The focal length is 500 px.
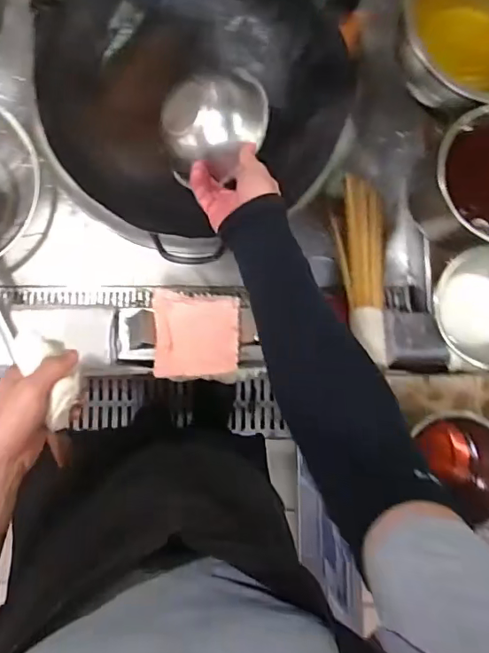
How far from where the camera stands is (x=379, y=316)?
2.415 feet

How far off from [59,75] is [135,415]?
0.52 metres

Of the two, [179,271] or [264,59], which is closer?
[264,59]

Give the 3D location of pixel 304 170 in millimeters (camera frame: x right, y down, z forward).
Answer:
(86, -241, 747)

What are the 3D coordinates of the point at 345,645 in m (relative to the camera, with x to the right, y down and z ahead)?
(0.053, 0.173, 0.303)

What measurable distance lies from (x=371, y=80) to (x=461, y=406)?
0.54 meters

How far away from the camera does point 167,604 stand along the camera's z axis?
13.50 inches

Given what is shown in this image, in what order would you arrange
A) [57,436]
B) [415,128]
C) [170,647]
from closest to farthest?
[170,647] < [57,436] < [415,128]

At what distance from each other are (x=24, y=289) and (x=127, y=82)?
37.3 cm

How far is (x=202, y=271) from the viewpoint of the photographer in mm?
836

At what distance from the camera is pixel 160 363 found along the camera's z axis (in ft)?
2.38

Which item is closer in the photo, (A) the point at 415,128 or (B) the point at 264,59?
(B) the point at 264,59

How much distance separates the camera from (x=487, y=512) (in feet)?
2.42

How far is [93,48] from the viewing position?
667mm

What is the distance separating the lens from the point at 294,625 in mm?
324

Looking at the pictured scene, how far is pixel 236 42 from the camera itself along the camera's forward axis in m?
0.74

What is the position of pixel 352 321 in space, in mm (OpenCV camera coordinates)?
(149, -14, 743)

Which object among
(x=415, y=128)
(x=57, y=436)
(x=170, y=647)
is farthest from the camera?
(x=415, y=128)

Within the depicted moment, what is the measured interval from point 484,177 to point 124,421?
2.123 ft

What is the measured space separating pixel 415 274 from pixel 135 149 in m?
0.51

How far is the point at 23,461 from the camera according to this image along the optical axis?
0.51 metres

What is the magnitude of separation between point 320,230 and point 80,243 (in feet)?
1.37
